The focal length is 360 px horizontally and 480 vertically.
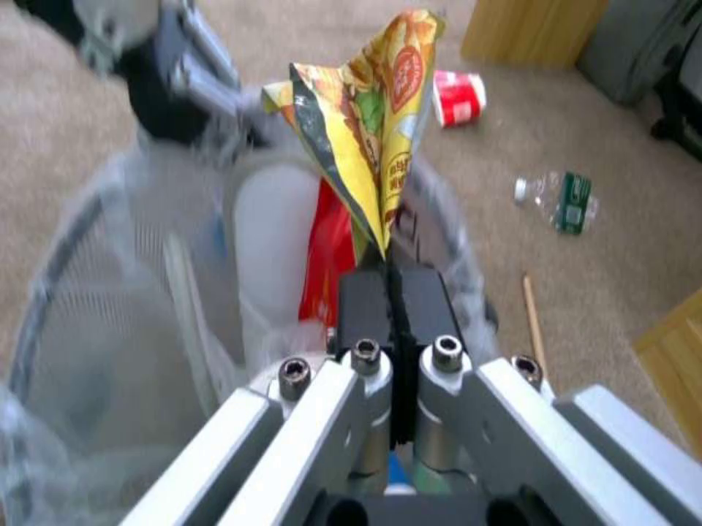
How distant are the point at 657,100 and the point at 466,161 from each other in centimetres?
75.2

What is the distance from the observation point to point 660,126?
0.924m

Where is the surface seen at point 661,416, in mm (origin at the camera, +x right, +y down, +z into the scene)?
(456, 172, 517)

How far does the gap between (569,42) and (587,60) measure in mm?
79

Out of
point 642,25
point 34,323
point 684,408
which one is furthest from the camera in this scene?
point 642,25

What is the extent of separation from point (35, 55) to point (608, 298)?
43.95 inches

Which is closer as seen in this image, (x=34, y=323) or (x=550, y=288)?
(x=34, y=323)

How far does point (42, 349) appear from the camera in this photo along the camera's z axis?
17.3 cm

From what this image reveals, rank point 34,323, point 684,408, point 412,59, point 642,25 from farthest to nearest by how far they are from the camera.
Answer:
point 642,25, point 684,408, point 34,323, point 412,59

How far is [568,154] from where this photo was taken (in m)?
0.825

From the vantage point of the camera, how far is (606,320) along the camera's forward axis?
591 mm

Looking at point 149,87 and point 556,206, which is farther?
point 556,206

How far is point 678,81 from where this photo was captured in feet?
3.297

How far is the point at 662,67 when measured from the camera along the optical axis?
0.936 m

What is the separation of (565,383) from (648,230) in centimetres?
41.2

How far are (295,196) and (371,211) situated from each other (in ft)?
0.383

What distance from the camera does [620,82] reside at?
964 millimetres

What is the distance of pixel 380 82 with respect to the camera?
132mm

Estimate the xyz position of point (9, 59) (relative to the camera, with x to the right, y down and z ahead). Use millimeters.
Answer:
(-644, -284, 658)

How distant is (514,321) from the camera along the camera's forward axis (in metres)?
0.561

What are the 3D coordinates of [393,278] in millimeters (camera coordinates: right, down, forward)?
(14, 4, 120)

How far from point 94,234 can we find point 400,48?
0.182m

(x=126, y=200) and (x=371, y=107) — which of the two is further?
(x=126, y=200)
